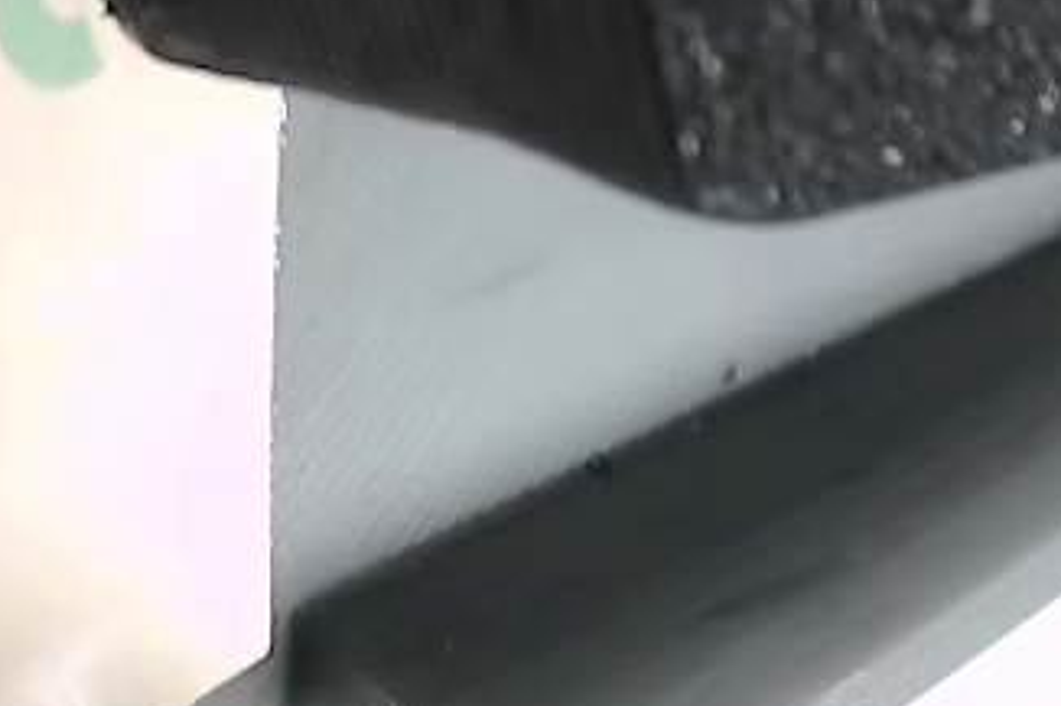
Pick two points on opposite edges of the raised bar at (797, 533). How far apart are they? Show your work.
Real size ~ 2.3 cm
Opposite edges: (711, 403), (909, 701)
Size in the image = sqrt((909 - 711)**2 + (701 - 403)**2) = 358 px
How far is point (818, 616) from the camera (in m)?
0.128
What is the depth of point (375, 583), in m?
0.123
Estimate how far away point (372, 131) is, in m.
0.105
